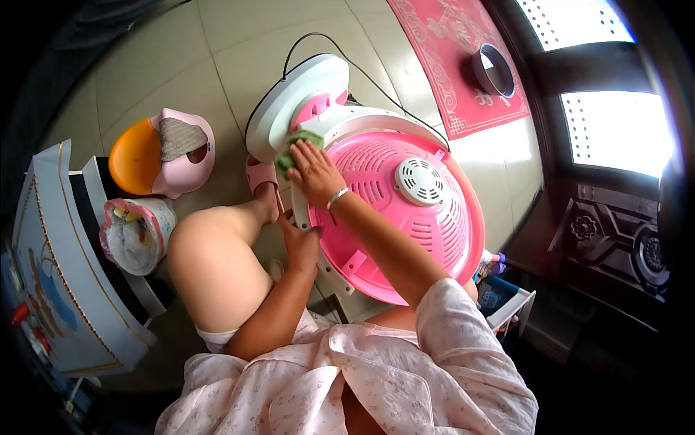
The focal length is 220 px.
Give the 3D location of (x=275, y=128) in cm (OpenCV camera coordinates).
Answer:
(-14.4, -19.9, 47.9)

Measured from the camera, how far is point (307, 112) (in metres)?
0.488

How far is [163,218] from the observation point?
21.34 inches

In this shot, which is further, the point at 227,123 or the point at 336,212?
the point at 227,123

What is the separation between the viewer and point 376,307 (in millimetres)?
940

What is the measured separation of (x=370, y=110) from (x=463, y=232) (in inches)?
15.82

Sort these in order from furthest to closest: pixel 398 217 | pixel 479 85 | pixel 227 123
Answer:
1. pixel 479 85
2. pixel 227 123
3. pixel 398 217

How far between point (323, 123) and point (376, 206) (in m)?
0.242

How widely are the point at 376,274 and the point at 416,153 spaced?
1.009ft

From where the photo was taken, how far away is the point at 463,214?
0.494 m

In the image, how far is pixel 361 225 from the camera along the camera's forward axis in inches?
13.91

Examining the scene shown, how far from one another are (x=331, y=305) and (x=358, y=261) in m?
0.528

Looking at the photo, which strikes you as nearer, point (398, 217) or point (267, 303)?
point (267, 303)

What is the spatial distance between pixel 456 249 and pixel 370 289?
0.734 ft

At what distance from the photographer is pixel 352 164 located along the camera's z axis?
508mm

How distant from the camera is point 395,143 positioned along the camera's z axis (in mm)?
545

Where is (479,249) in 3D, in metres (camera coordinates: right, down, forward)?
(0.390, 0.097, 0.521)

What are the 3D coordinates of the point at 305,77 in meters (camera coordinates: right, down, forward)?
(-0.072, -0.304, 0.428)

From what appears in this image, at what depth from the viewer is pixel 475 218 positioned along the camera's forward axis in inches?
22.17

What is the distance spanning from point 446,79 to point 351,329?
1084 mm

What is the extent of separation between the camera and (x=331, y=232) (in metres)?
0.472

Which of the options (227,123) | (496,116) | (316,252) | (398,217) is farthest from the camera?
(496,116)

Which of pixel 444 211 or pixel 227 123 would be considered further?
pixel 227 123
